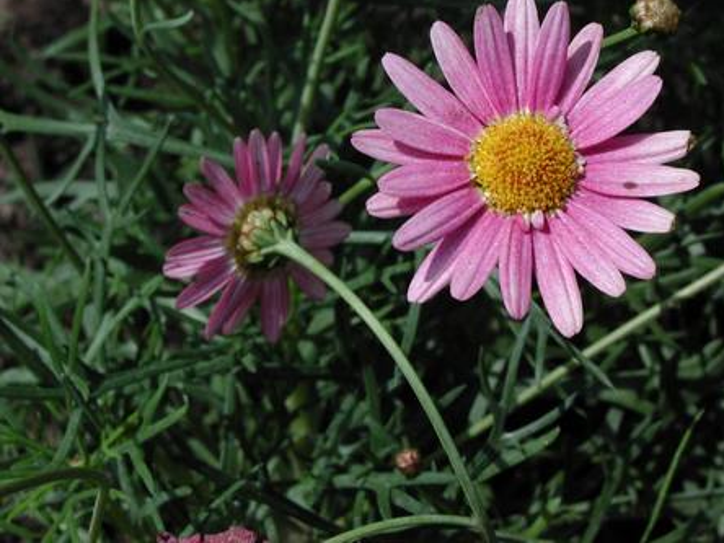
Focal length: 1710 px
> Range to the flower disc florets @ (x=524, y=165)? Give it in cm.
27 centimetres
> Measure the brown dried bud @ (x=656, y=12) to the green stem @ (x=403, y=366), straight line. Give it in cm.
7 centimetres
